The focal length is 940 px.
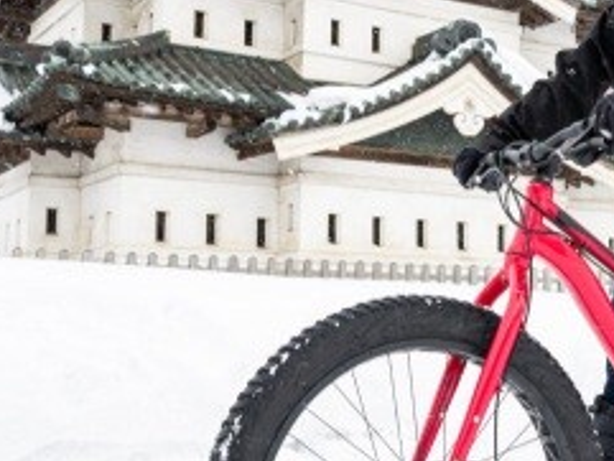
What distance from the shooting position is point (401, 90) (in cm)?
1341

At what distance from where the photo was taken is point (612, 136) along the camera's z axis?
5.75ft

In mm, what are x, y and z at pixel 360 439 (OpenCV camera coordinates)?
(277, 1059, 4860)

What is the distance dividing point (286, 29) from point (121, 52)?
9.90 feet

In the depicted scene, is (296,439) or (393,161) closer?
(296,439)

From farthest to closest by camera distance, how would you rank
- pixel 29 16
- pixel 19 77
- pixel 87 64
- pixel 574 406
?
pixel 29 16 > pixel 19 77 > pixel 87 64 > pixel 574 406

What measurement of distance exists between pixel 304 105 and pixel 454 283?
11.1 feet

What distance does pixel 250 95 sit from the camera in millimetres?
13702

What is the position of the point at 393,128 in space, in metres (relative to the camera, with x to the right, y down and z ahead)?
(1.26, -1.49, 13.79)

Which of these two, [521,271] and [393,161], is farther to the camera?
[393,161]

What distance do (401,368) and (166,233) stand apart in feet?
28.4

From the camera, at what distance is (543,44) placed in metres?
17.1

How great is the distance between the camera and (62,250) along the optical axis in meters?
15.4

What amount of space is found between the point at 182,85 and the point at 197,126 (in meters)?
0.75

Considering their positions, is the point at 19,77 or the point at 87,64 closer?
the point at 87,64

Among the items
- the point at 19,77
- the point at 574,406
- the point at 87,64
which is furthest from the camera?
the point at 19,77

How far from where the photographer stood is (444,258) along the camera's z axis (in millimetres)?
14749

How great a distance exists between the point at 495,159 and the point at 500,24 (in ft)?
48.6

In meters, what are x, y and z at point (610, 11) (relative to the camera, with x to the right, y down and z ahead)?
(0.79, -0.57, 2.36)

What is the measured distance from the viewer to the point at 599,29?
2.40 meters

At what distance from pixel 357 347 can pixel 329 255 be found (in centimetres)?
1240

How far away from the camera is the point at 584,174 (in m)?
15.1

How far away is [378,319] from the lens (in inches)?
70.3
